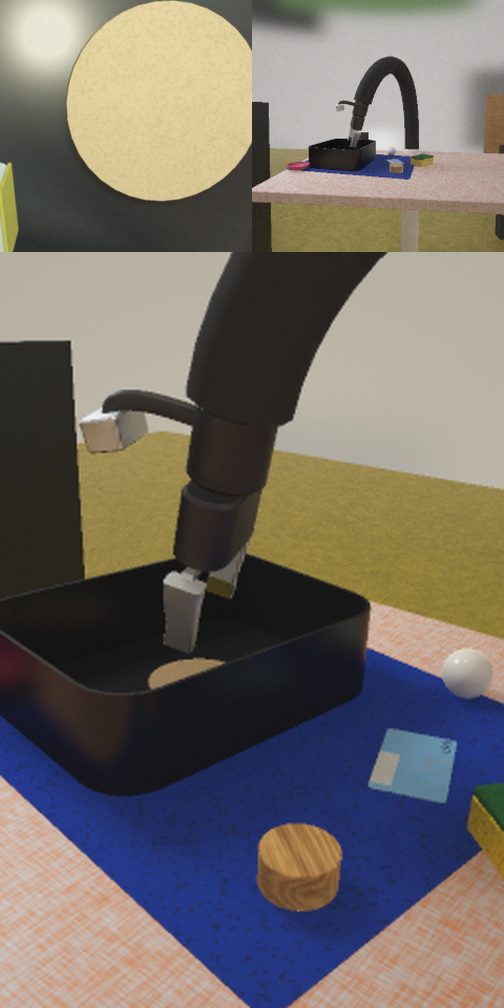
1. What's the camera's distance to the coaster at pixel 164,100, in cm?
around 21.5 cm
2. For the log: distance between the bin at pixel 5,56 and the coaster at pixel 164,100, in cm?
around 6.8 cm
3. How far is the bin at pixel 5,56 from me, looking through this camera, in cm?
around 20.3 cm
4. Give me the depth of the surface at 102,170. (in cm)
around 21.6 cm
